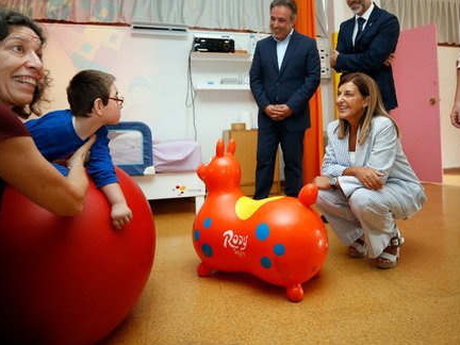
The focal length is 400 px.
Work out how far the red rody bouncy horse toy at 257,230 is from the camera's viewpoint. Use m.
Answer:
Around 1.64 metres
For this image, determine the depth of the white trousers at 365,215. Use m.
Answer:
Around 1.80 metres
